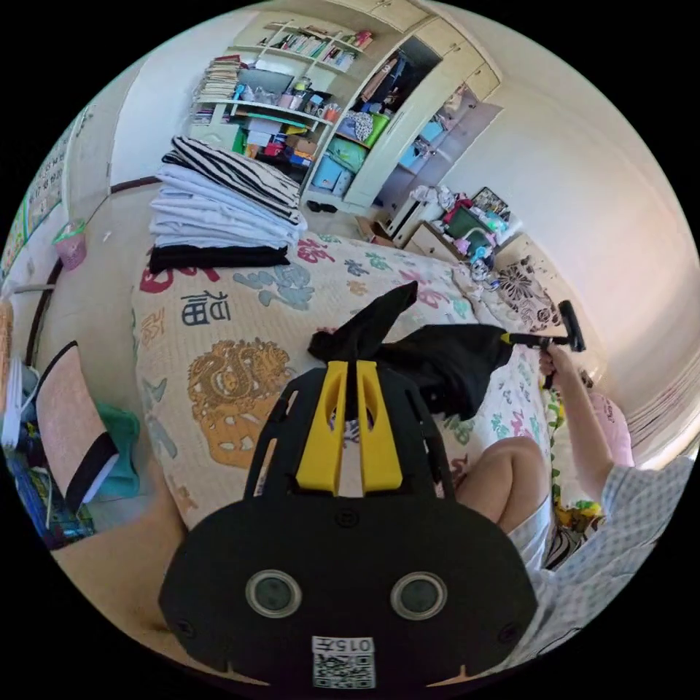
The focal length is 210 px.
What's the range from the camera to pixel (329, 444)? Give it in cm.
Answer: 7.3 centimeters
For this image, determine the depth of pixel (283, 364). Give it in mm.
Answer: 299 millimeters
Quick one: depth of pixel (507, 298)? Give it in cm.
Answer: 121.3 centimeters
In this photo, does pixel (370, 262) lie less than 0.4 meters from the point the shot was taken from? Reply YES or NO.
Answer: NO
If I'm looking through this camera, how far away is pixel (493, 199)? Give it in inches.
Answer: 52.1 inches
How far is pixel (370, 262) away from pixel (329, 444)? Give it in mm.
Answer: 628 millimeters
